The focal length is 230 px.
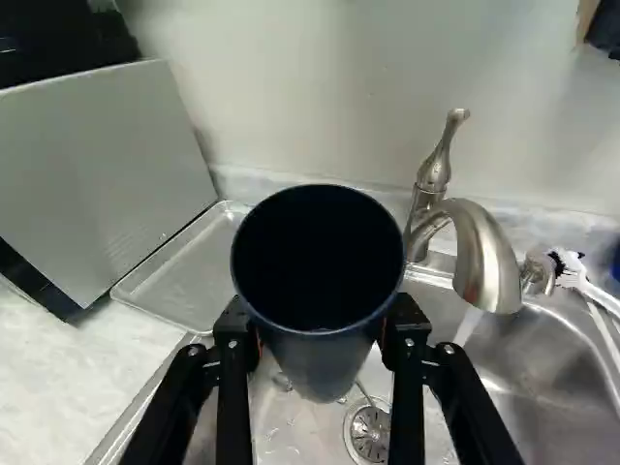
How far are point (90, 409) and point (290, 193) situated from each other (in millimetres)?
397

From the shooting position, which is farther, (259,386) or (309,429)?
(259,386)

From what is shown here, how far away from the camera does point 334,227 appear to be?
0.153m

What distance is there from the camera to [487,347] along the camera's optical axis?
1.430 feet

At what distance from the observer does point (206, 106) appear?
509 mm

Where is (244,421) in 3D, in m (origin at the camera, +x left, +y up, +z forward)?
(0.029, -0.069, 0.088)

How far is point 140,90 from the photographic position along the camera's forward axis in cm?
37.4

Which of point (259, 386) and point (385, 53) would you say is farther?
point (259, 386)

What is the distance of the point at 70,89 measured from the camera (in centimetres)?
29.0

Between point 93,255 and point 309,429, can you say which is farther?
point 309,429

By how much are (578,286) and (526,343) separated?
5.01 inches

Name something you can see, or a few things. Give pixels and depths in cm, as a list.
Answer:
- faucet (480, 253): 19.7 cm
- dark cup (317, 257): 16.9 cm
- shallow metal tray (184, 275): 44.4 cm
- white utensil (579, 275): 36.7 cm

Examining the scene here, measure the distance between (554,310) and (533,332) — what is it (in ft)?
0.162

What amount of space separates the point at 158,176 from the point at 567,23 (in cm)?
66.0

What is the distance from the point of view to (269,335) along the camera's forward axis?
0.315 feet

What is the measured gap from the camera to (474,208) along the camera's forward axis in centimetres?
22.5

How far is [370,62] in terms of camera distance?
14.50 inches

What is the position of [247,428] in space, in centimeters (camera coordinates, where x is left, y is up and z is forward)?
(2.7, -7.1, 8.6)
